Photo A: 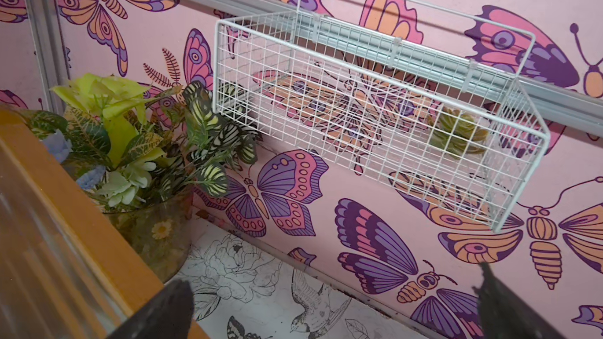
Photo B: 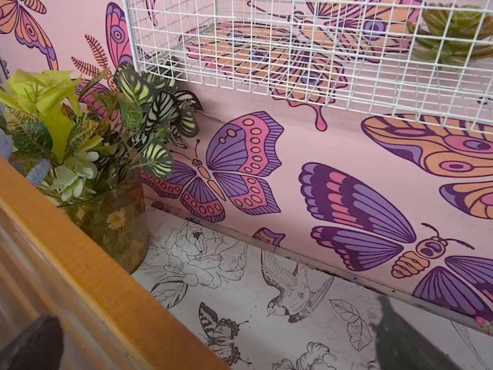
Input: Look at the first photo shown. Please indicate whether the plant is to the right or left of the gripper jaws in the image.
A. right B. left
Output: B.
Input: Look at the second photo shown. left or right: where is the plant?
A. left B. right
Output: B.
